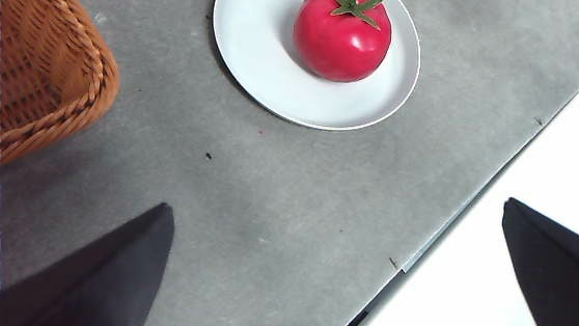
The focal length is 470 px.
* **lateral gap from the gripper to the wicker basket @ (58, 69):** Left: 18.4 cm.
* **axial distance tip to the tomato:** 25.9 cm.
* **TCP approach offset of the wicker basket:** 19.0 cm.
